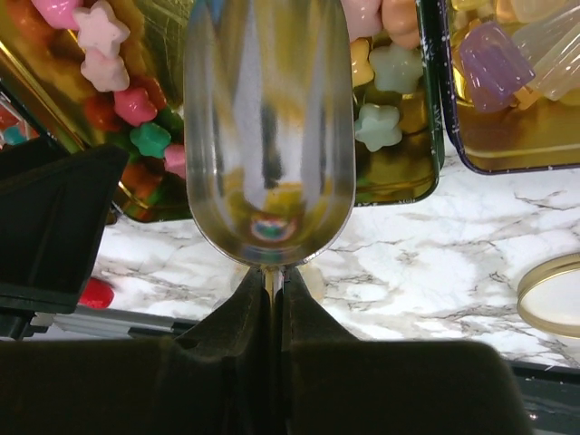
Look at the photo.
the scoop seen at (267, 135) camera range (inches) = 4.6
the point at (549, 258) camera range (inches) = 8.4
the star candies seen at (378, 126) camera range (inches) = 6.2
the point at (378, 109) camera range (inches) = 6.2
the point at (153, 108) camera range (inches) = 7.8
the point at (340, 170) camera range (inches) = 4.7
